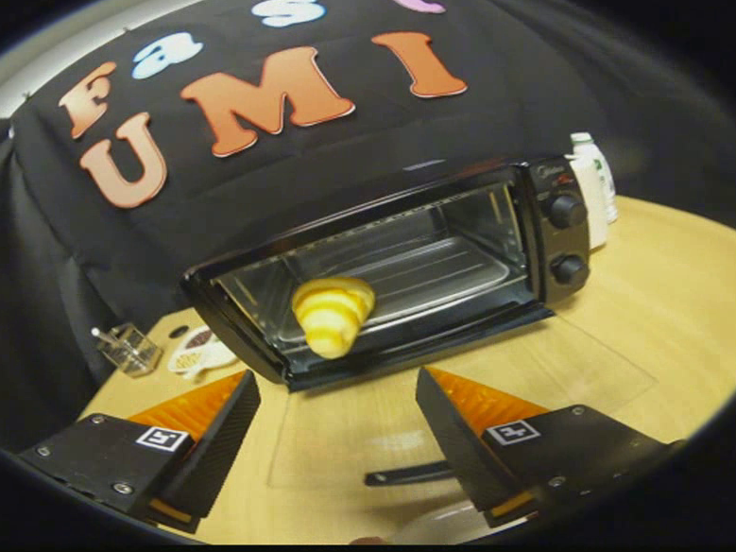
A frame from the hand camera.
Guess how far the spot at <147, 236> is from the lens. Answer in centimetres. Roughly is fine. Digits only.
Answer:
66
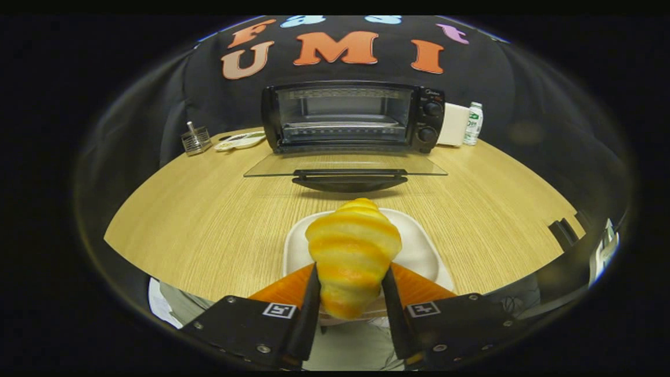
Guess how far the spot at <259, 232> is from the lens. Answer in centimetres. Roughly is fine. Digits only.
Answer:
21
